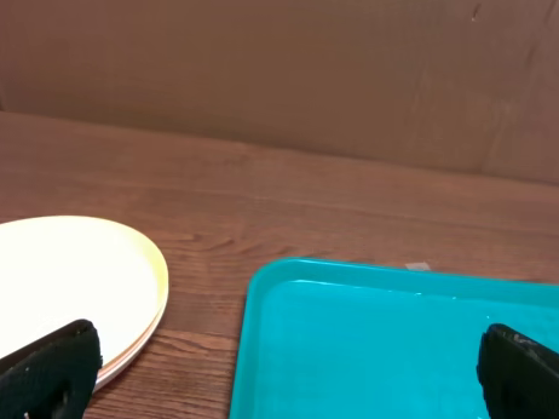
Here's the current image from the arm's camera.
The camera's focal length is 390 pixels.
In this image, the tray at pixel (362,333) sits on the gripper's right.
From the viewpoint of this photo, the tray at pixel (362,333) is 31.8 cm away.
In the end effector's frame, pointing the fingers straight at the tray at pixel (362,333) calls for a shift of 5.9 cm to the right and 16.3 cm down.
